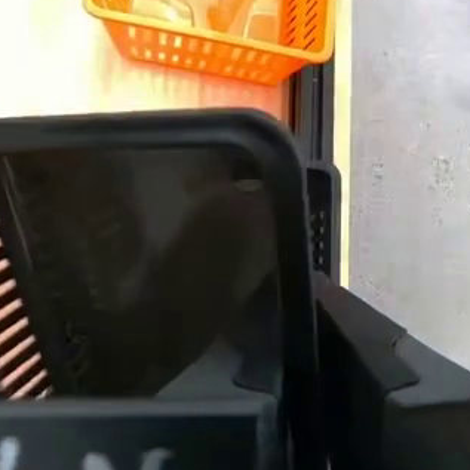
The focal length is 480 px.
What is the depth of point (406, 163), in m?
1.05
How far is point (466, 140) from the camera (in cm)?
110.7
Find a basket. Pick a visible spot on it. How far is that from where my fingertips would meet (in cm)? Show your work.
Where the fingertips would meet: pixel (298, 303), depth ≈ 10.9 cm
Basket: pixel (218, 14), depth ≈ 27.6 cm
Ahead = object depth − fingertip depth = 27.6 − 10.9 = 16.7 cm
Right of the fingertips ≈ -3.0 cm
Down from the fingertips ≈ -13.9 cm
Straight-line distance = √(ahead² + right² + down²) = √(16.7² + (-3.0)² + (-13.9)²) = 21.9 cm
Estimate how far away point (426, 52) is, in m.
1.13
